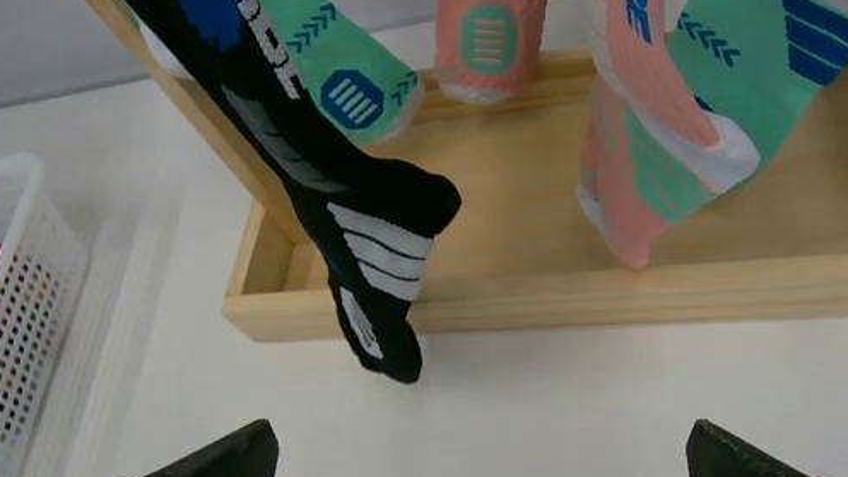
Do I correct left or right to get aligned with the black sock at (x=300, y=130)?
left

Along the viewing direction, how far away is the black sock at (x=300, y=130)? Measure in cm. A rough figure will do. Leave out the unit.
24

